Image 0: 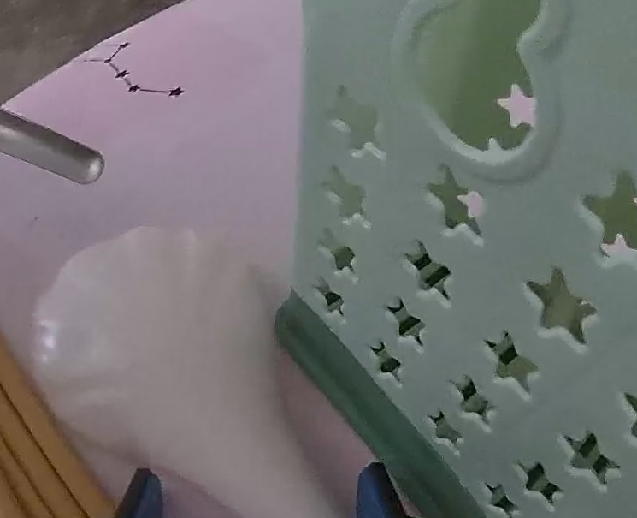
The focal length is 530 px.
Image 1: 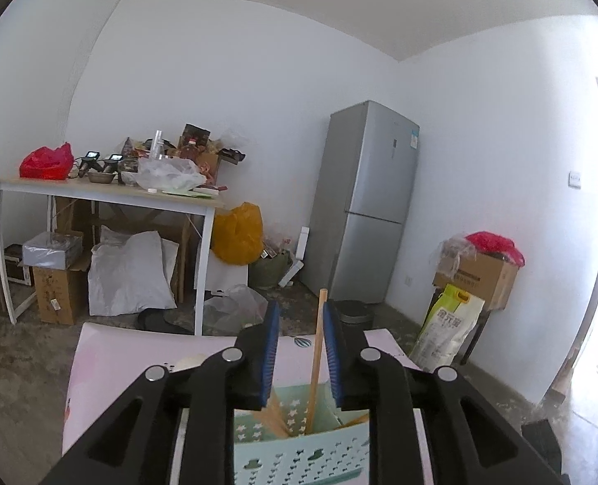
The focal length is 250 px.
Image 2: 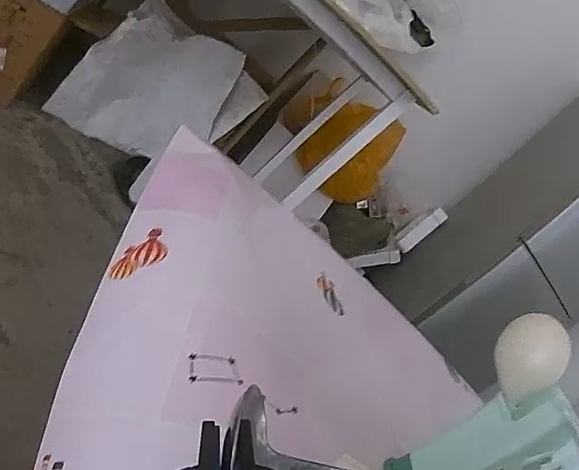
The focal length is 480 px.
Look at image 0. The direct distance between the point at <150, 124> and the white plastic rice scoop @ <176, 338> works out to 9 cm.
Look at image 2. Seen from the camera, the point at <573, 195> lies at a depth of 174 cm.
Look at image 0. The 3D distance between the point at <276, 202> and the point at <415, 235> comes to 8 cm.
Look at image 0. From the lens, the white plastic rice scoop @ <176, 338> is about 13 cm away.
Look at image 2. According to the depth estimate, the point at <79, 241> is 98 cm from the camera.
